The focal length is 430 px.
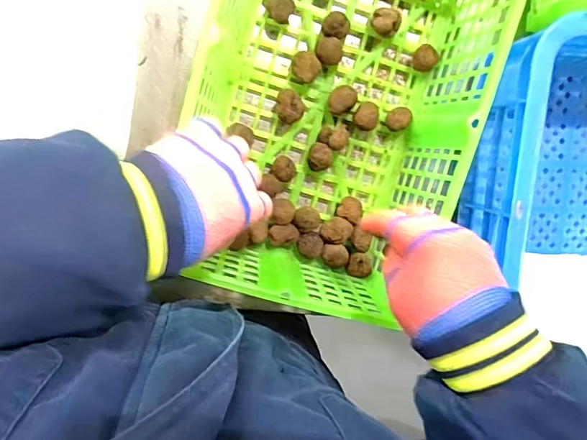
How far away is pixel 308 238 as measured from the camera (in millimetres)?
405

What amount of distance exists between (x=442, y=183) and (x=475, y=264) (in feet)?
0.333

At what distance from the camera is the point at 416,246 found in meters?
0.273

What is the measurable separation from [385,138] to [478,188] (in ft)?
0.337

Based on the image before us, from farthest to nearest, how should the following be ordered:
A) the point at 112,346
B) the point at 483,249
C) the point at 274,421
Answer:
1. the point at 483,249
2. the point at 112,346
3. the point at 274,421

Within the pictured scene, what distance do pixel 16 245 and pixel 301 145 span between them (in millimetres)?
276

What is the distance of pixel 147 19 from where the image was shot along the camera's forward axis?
1.252ft

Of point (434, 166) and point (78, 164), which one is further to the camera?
point (434, 166)

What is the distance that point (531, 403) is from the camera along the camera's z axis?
0.220m

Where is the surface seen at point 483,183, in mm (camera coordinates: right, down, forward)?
(181, -35, 415)

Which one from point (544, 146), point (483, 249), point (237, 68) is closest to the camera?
point (483, 249)

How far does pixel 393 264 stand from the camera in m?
0.288

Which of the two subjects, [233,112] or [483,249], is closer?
[483,249]

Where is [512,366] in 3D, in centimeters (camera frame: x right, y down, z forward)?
(11.7, 7.8, 23.2)

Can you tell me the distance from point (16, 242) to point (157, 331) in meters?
0.090

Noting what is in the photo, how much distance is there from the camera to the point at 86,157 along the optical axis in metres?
0.206

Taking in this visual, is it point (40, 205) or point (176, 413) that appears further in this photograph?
point (40, 205)

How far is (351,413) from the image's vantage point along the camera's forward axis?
8.37 inches

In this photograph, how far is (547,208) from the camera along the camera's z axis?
442 millimetres

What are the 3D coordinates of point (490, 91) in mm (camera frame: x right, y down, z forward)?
(147, -96, 323)

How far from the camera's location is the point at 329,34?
1.262 ft

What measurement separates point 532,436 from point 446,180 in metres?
0.191
